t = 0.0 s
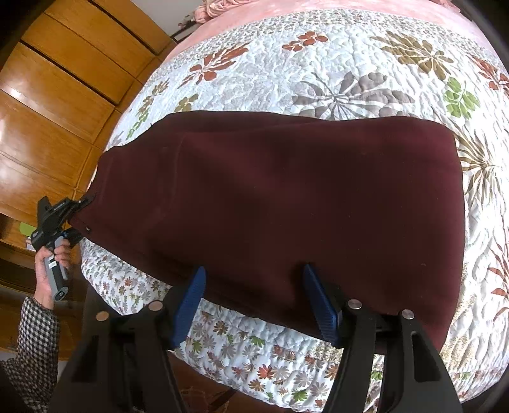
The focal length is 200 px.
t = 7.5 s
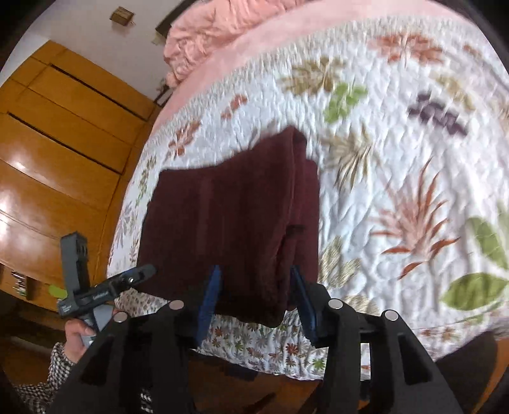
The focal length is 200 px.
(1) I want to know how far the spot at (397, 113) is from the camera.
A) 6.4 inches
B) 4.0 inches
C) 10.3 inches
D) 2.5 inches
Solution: A
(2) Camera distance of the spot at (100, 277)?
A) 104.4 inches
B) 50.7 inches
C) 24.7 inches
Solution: B
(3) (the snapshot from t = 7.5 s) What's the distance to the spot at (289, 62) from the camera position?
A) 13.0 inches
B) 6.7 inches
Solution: A
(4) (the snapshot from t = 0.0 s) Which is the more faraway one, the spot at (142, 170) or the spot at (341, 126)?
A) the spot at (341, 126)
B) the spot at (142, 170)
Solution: B
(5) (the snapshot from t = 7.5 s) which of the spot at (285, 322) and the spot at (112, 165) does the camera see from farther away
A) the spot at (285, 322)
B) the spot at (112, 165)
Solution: B
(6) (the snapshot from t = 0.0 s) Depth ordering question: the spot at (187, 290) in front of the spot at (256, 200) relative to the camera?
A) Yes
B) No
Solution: A
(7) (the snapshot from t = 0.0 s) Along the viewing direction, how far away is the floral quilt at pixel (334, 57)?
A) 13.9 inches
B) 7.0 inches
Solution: B
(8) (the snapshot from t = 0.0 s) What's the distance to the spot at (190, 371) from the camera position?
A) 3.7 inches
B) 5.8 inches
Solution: B
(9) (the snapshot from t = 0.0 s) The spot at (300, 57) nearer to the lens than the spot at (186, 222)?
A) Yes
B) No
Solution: B
